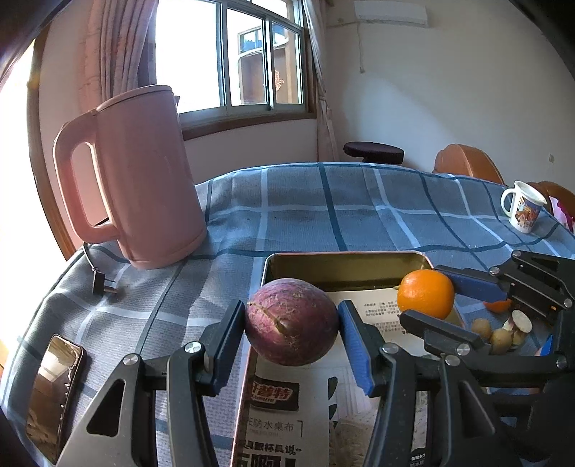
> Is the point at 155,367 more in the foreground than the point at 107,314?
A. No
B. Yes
B.
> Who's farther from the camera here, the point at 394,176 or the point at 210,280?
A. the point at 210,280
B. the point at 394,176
B.
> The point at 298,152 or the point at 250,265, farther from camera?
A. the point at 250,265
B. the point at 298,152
B.
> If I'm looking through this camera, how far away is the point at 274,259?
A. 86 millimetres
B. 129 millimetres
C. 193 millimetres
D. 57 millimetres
C.
